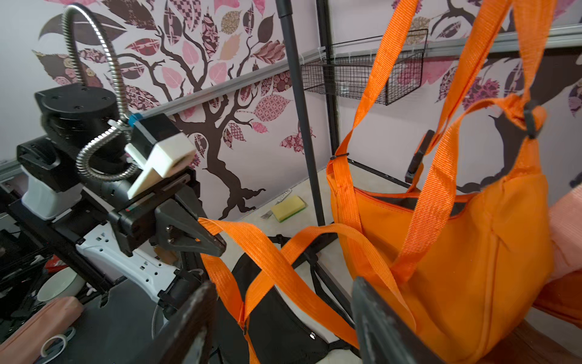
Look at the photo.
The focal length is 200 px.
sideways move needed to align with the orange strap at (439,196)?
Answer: Something like 14.3 cm to the right.
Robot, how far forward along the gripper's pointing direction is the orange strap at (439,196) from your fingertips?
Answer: 9.9 cm ahead.
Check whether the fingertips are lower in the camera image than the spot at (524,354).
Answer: No.
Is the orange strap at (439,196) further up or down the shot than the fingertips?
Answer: The orange strap at (439,196) is further up in the shot.
